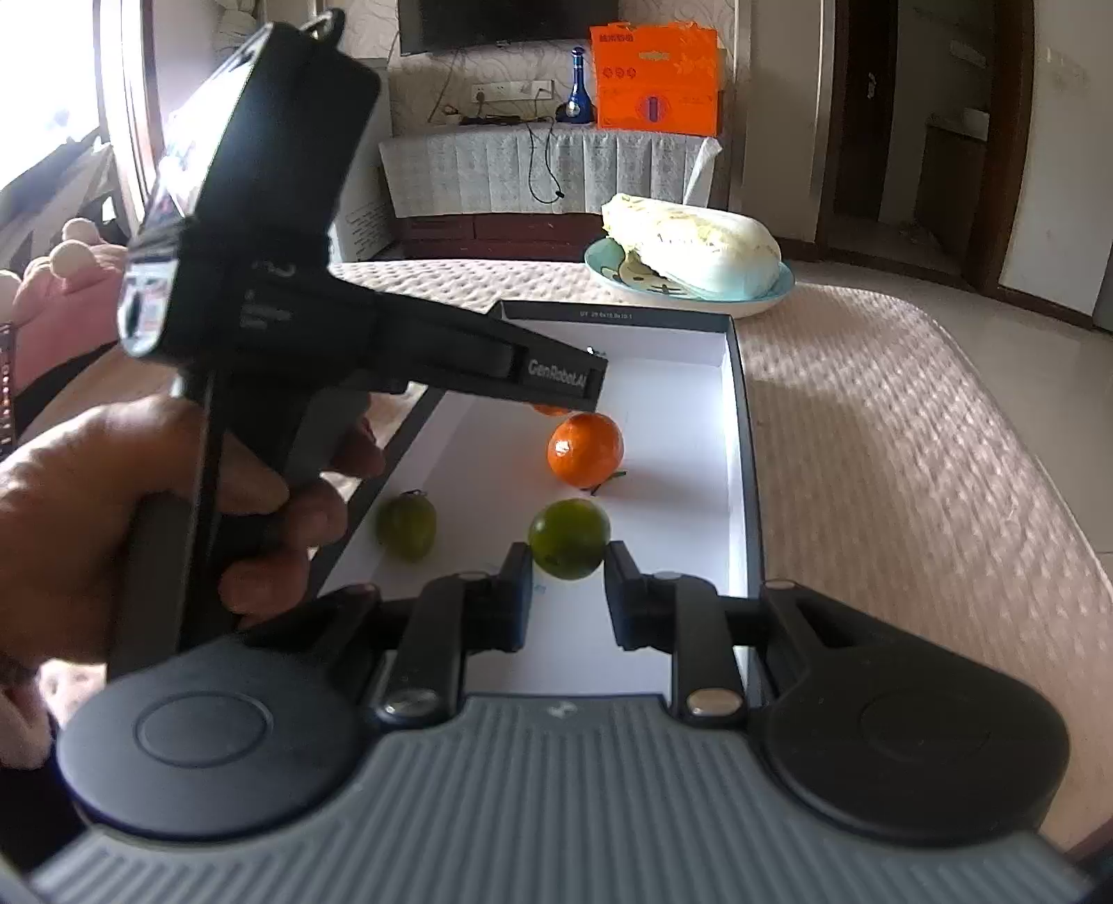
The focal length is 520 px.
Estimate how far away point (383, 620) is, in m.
0.083
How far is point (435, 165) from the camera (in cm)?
167.5
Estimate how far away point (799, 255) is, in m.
1.939
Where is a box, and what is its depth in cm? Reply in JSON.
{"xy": [654, 74], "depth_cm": 133.9}
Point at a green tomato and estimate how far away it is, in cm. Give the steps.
Pixel: (407, 519)
Edges: (388, 501), (428, 552)
Size in pixels = sqrt((428 - 388)^2 + (552 - 501)^2) = 65 px
Physical size ≈ 3.1 cm
Depth = focal length * physical size / size in pixels = 520 * 3.1 / 65 = 24.8 cm
